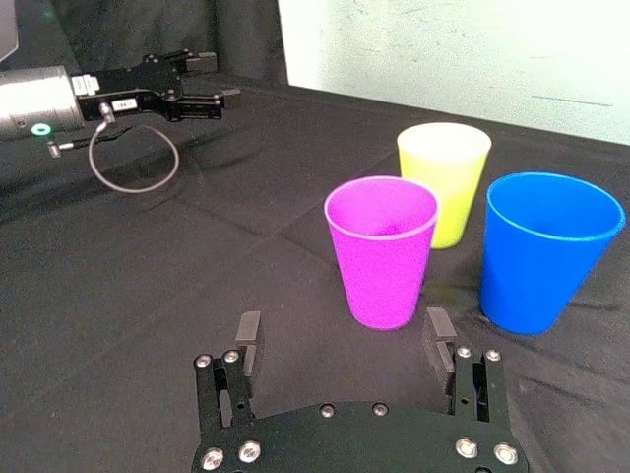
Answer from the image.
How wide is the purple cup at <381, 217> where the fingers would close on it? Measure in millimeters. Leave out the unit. 54
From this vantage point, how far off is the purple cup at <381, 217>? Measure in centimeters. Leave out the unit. 25.3
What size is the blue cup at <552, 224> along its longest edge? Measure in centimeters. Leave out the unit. 8.9
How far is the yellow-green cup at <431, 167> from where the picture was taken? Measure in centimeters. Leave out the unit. 25.4
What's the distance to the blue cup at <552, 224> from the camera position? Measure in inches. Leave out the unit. 9.2
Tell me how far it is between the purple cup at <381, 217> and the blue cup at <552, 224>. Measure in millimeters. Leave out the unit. 103
